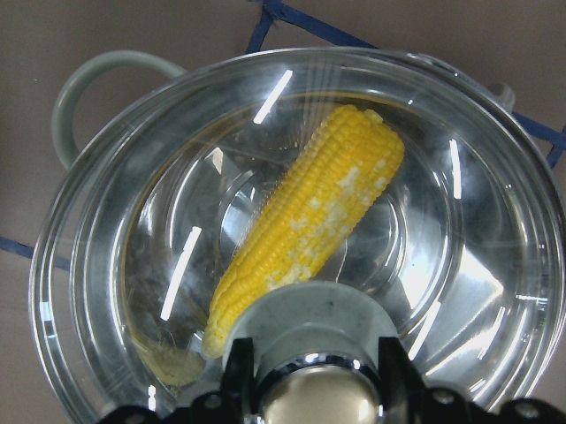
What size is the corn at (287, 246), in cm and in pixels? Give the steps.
Real size ≈ 17.1 cm
Endpoints: (209, 357), (380, 117)
Apparent size = √((380 − 209)² + (357 − 117)²) = 295 px
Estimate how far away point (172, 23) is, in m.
0.281
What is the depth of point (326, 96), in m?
0.195
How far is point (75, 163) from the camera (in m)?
0.183
